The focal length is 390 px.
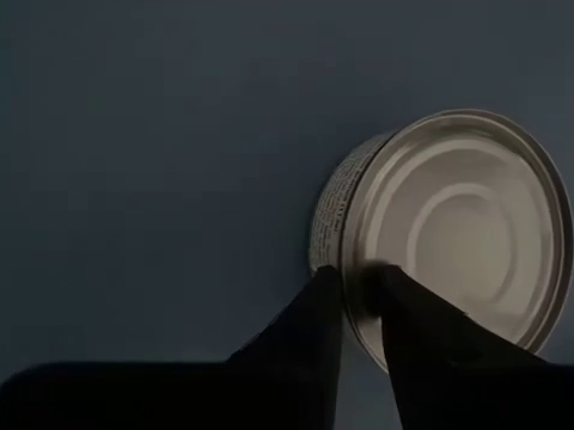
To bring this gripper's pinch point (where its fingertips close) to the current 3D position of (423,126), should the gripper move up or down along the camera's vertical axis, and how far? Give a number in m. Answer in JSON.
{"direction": "up", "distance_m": 0.044}

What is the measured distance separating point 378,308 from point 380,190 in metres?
0.032

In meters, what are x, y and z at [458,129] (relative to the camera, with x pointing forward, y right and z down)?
(0.106, 0.049, -0.024)

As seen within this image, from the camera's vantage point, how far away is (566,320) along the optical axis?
0.147m

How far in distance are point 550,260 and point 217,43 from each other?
125 mm

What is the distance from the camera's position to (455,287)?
0.379ft

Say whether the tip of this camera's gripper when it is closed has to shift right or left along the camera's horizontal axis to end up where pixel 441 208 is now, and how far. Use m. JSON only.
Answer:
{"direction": "right", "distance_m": 0.026}

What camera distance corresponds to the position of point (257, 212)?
118 millimetres

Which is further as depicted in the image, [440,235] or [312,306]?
[440,235]

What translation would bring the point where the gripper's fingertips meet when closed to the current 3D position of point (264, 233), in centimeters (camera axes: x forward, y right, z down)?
(1.1, -2.6, -1.4)

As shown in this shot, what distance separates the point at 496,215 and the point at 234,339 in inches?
3.51

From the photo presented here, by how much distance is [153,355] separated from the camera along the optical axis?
0.369ft

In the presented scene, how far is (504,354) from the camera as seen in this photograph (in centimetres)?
5.7

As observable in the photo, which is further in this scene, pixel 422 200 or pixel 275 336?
pixel 422 200

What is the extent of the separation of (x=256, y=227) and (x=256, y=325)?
0.030 meters

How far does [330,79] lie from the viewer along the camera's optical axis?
4.74 inches

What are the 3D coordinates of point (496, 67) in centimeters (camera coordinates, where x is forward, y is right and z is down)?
(13.6, 7.7, -5.4)

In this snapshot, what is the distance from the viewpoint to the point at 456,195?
112mm

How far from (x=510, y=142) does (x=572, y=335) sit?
0.313ft

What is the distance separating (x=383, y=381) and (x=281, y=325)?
3.20 inches

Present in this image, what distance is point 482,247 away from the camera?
4.58 inches

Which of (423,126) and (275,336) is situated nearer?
(275,336)

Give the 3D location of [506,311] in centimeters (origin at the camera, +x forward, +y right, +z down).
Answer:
(12.0, 7.2, 3.1)

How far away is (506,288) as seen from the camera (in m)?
0.119

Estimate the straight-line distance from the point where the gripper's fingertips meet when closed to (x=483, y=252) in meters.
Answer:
0.044
